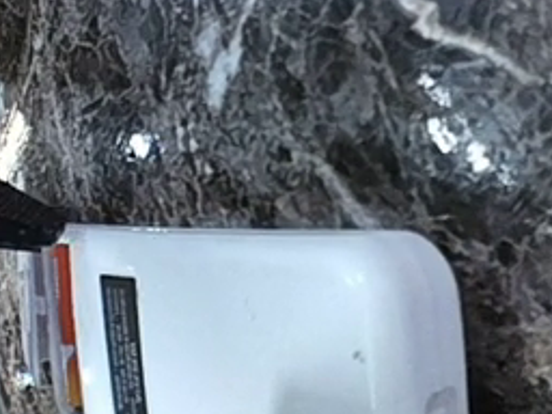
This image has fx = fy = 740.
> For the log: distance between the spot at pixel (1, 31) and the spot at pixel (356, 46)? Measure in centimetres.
I'd say 18.3 centimetres.
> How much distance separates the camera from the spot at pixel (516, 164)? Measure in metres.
The camera is 0.095 metres from the spot at pixel (516, 164).
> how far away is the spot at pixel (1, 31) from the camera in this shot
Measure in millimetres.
254 millimetres or so.
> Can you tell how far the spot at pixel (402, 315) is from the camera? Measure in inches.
About 3.4 inches.
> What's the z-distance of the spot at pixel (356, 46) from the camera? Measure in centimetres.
Around 11.6 centimetres.
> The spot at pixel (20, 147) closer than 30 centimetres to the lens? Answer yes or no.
yes
